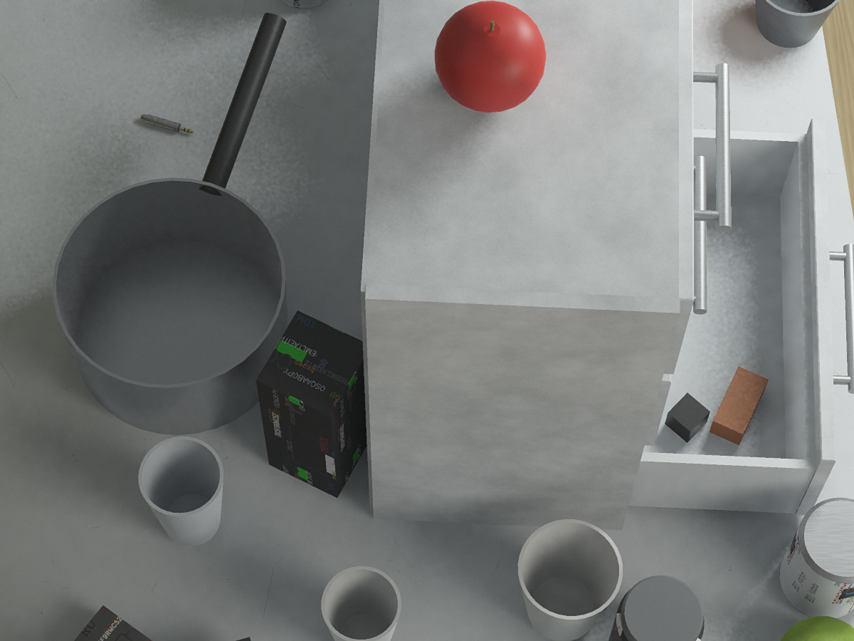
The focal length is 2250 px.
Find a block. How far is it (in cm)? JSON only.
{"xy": [739, 405], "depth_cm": 197.0}
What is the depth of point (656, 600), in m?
1.796
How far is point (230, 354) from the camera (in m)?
2.026
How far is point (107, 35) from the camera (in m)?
2.168
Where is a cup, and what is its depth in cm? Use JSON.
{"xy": [361, 605], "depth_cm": 191.2}
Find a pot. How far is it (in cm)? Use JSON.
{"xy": [178, 286], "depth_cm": 205.3}
